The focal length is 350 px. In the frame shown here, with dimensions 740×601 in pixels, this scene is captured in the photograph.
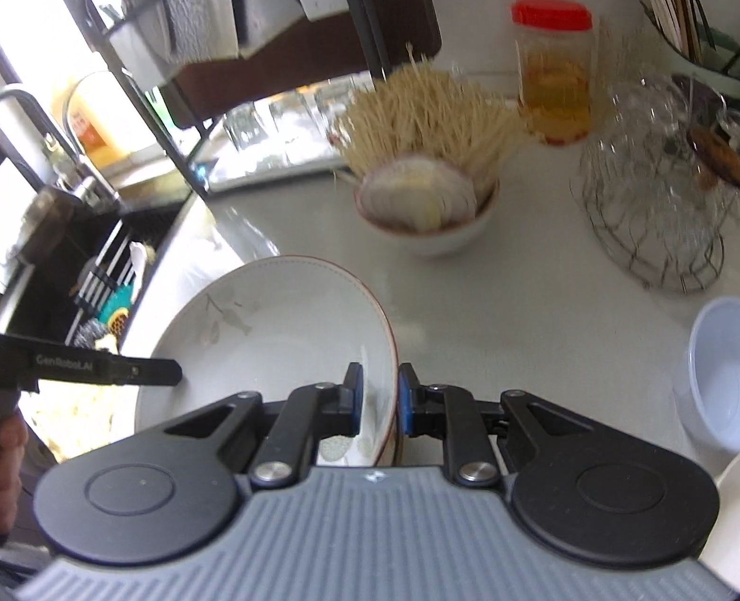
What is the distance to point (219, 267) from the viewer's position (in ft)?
1.201

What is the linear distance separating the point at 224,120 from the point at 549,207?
16.28 inches

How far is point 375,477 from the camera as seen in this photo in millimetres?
56

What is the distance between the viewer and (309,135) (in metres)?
0.417

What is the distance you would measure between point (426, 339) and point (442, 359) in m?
0.021

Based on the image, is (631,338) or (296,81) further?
(296,81)

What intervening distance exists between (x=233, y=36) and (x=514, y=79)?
34.8 centimetres

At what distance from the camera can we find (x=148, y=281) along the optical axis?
397 mm

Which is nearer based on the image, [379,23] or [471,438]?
[471,438]

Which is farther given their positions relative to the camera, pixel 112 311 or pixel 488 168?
pixel 112 311

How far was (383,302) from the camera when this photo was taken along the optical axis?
289 millimetres

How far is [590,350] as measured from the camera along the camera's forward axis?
22.2 cm

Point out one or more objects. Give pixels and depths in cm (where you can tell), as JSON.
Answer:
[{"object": "pale blue bowl", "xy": [719, 372]}, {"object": "red-lidded jar", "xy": [556, 74], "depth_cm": 27.6}]

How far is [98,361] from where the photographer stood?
139mm

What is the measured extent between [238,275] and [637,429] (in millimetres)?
293

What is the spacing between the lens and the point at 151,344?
33.8 cm

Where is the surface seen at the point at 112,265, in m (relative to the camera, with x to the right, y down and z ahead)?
(-0.499, -0.061, 0.540)

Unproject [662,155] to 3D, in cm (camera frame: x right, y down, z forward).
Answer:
(20.2, -9.8, 16.2)
